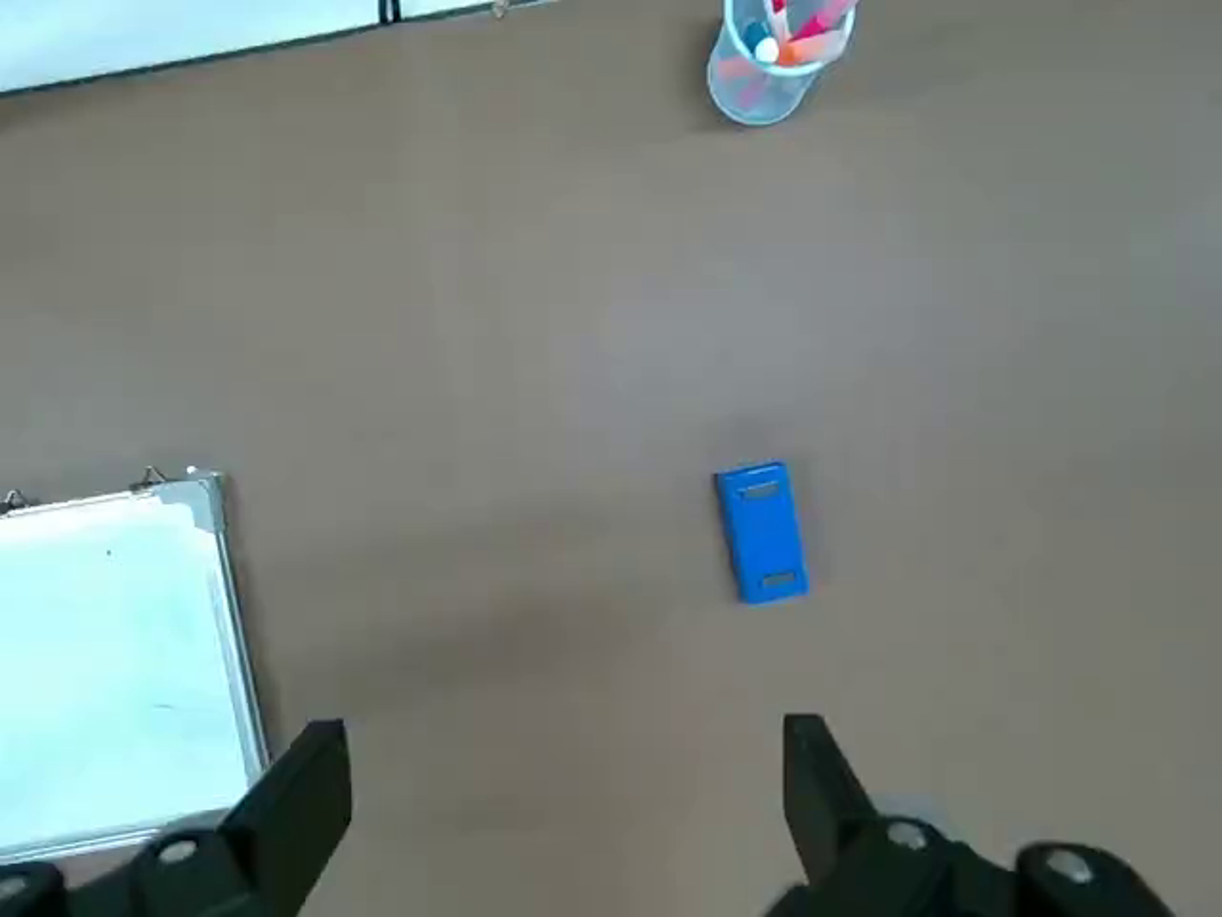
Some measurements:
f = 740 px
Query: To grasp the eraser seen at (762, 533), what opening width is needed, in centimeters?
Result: Somewhere near 5.7 cm.
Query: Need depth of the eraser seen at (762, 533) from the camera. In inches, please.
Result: About 23.2 in from the camera.
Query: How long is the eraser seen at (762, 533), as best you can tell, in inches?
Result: I make the eraser seen at (762, 533) about 4.5 in.
